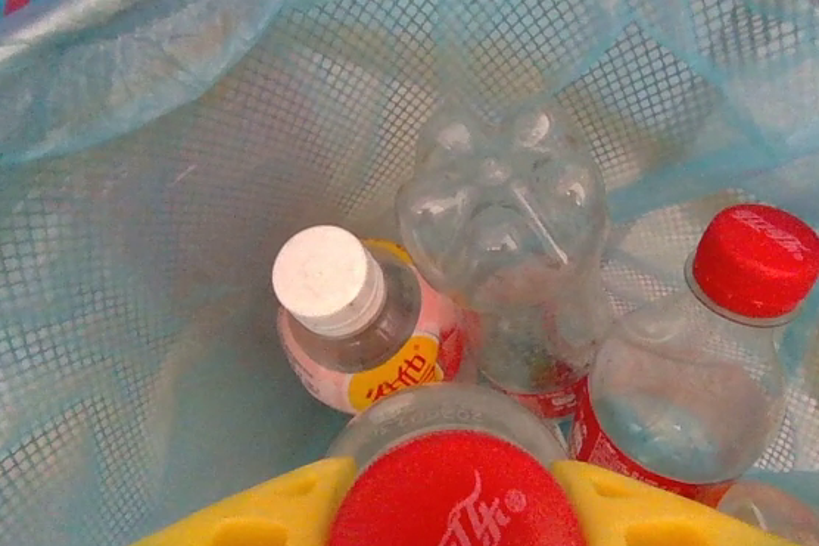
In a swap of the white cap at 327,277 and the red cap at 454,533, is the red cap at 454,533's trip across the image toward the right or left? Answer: left
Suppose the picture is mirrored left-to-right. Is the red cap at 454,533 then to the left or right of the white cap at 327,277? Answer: left
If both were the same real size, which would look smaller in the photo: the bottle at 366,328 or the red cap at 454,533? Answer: the bottle
